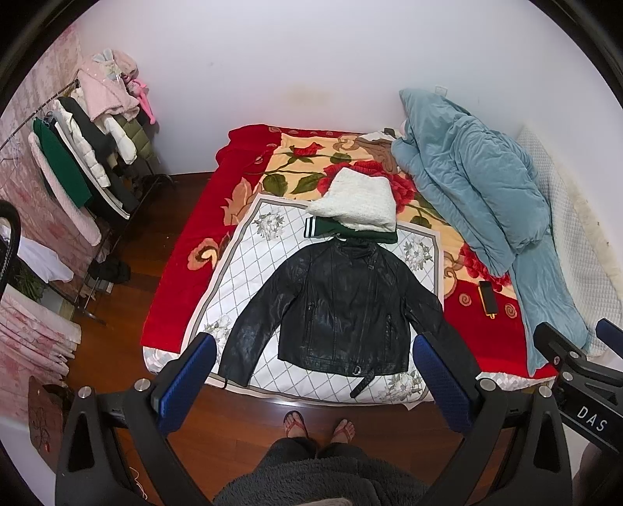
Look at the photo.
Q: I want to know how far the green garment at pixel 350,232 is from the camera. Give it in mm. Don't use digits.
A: eight hundred seventy-six millimetres
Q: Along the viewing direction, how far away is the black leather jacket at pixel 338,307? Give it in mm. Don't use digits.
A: seven hundred sixty-six millimetres
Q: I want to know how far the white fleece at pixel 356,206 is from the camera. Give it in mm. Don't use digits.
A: eight hundred twenty-six millimetres
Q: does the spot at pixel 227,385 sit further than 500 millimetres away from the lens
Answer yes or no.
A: yes
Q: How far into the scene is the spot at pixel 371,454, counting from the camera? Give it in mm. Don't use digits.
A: eight hundred fifty-nine millimetres
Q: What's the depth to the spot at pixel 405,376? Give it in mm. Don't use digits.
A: six hundred fifty-two millimetres
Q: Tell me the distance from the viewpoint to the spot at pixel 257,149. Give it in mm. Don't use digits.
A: one thousand two hundred forty-one millimetres
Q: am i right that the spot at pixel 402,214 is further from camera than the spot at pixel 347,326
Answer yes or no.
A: yes
